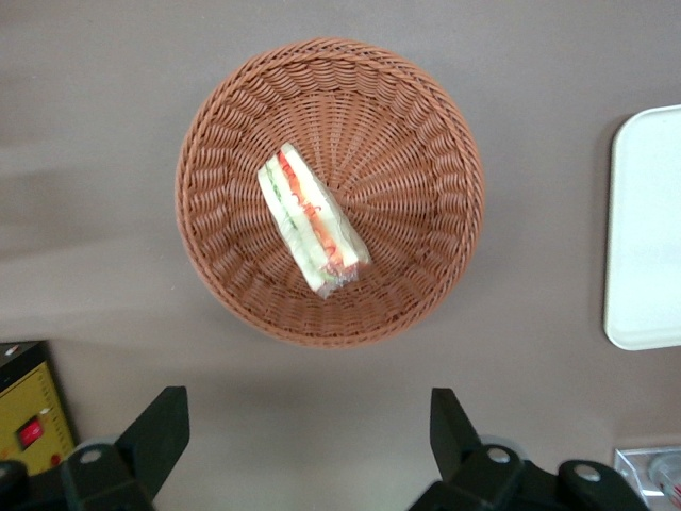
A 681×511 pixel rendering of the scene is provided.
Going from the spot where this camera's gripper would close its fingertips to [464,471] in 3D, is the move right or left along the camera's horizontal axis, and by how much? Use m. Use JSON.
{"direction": "right", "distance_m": 0.041}

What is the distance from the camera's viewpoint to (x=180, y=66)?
0.410 meters

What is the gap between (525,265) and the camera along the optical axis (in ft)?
1.512

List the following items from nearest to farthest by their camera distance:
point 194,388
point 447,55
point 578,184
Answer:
point 447,55 → point 578,184 → point 194,388

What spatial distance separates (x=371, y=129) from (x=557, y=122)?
189 mm

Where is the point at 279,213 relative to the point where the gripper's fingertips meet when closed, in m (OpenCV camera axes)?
(-0.046, -0.096, 0.213)

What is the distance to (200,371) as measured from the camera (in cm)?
51.1

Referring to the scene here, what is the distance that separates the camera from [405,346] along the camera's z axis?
49.4 centimetres

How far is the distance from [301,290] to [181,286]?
0.142 m

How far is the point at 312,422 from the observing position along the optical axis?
20.81 inches

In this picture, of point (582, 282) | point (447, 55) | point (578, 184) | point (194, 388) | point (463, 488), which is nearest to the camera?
point (463, 488)

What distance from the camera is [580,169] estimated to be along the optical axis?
42.9cm

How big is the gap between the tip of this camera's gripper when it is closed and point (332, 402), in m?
0.378

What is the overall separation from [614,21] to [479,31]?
12.6 cm

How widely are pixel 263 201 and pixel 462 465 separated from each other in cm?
36.6

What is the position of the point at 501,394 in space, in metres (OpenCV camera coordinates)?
(0.196, 0.165, 0.510)

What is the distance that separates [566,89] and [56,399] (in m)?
0.680

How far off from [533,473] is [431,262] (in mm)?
333

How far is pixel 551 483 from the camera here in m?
0.099

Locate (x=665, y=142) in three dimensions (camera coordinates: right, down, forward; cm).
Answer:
(32.7, -12.1, 41.7)

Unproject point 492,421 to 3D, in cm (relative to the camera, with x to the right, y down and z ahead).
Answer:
(18.9, 20.3, 52.2)

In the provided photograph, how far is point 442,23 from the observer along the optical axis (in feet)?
1.290

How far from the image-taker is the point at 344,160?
41.8 centimetres

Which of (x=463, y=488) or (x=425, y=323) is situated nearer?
(x=463, y=488)

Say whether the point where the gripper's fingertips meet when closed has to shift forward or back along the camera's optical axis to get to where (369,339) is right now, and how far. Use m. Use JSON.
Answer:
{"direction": "forward", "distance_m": 0.269}

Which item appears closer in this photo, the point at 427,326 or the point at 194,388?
the point at 427,326

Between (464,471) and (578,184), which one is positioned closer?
(464,471)
